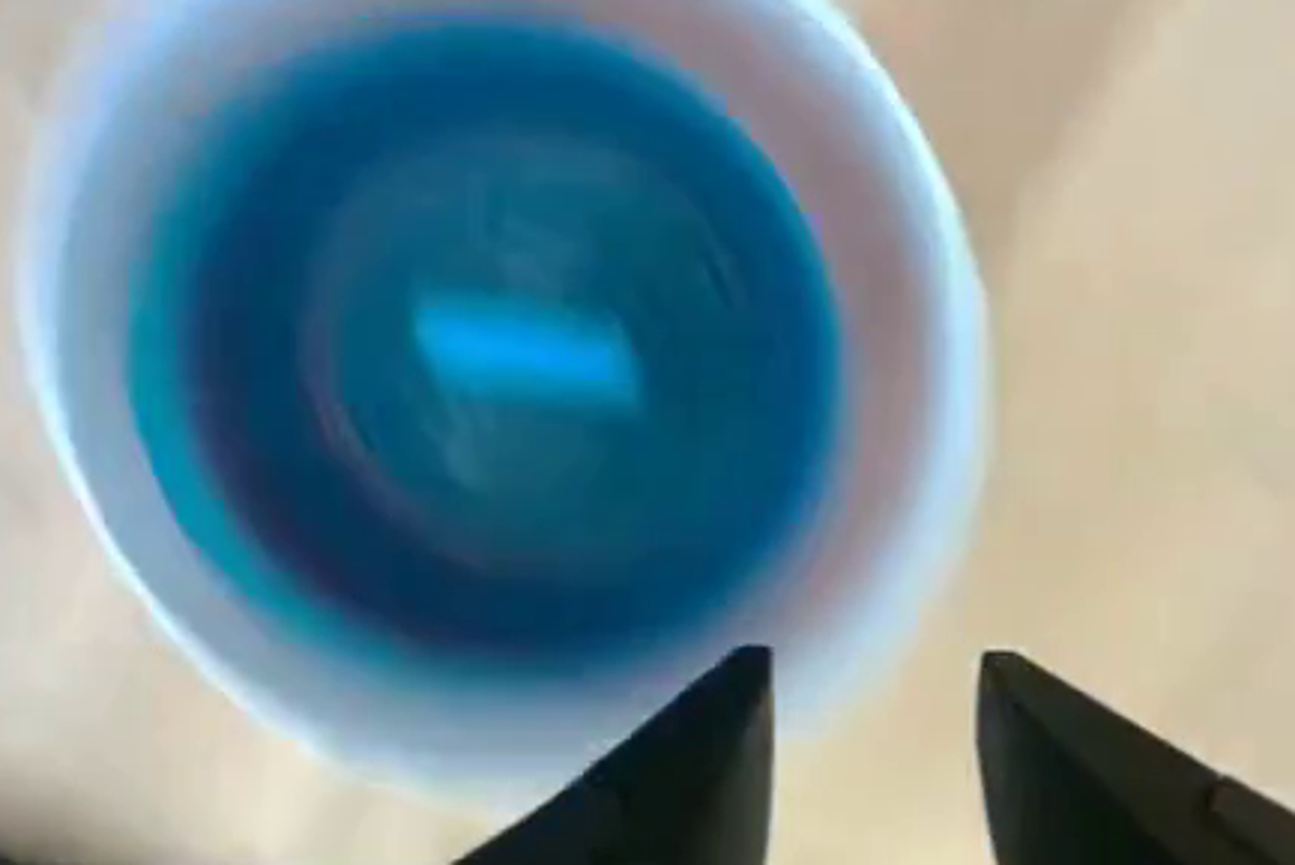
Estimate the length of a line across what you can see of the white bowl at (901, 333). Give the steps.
Real size: about 18.4 cm
Edges: (40, 383), (982, 383)
Apparent size = 982 - 40 = 942 px
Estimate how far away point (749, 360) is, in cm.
21.4
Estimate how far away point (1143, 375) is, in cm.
22.5
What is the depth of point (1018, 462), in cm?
23.0
